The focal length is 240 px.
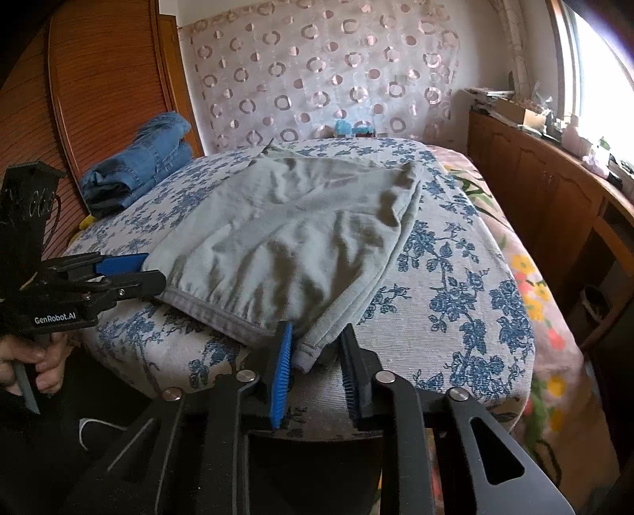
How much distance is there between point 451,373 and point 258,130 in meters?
2.42

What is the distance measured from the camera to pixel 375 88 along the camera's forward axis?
1.61 m

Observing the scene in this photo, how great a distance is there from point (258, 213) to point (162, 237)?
14.0cm

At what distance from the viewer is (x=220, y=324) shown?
0.15 m

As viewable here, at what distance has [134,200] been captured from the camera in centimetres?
39.9

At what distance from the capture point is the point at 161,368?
0.14 metres

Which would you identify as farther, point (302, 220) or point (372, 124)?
point (372, 124)

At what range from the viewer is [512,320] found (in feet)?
0.45

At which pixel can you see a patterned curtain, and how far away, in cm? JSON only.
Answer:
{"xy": [317, 71], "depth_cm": 156.9}

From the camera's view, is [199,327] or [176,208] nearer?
[199,327]

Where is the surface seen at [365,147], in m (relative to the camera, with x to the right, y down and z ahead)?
(0.096, -0.231, 0.410)

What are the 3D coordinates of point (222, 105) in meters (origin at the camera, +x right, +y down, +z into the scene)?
(-0.862, -1.578, 1.830)

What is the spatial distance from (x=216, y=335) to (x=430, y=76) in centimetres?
233.6

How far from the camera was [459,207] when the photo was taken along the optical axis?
0.808ft

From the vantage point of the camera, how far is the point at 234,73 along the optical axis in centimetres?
159.2

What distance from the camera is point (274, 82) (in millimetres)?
1655

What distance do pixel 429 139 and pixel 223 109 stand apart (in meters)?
1.93

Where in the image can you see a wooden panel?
(99,79)

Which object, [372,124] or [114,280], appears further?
[372,124]

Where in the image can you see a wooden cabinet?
[555,190]
